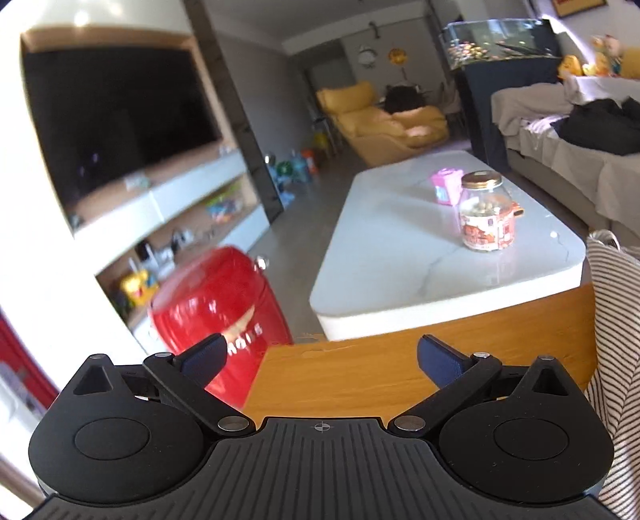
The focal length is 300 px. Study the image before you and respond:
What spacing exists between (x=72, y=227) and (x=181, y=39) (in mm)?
1897

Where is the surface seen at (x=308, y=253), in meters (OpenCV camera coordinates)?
(-0.076, -0.073, 1.907)

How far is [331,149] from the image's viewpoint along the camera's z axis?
5315mm

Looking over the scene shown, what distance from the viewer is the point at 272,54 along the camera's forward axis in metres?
3.83

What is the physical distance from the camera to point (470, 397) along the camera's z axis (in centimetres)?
6.9

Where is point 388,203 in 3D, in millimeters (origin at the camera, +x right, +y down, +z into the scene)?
(221, -200, 948)

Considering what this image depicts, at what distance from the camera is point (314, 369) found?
0.27 metres

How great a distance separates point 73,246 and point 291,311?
1.07m

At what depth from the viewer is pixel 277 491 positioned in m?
0.04

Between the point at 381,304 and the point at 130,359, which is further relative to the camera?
the point at 130,359

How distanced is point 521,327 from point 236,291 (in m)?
0.45

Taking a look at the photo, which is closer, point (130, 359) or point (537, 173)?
point (130, 359)

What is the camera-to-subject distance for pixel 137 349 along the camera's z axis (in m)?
1.20

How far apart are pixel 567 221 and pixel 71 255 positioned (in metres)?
2.31

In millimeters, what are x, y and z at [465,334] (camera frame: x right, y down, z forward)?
(129, 62, 240)

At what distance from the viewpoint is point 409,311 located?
48.8 centimetres

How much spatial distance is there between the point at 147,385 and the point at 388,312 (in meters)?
0.45

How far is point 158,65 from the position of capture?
161.6 centimetres

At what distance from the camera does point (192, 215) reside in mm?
2129

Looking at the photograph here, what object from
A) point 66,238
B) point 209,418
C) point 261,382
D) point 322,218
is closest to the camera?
point 209,418

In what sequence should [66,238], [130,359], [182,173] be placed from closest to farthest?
[66,238], [130,359], [182,173]

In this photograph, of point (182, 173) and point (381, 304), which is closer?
point (381, 304)

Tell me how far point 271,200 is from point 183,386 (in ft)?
9.42
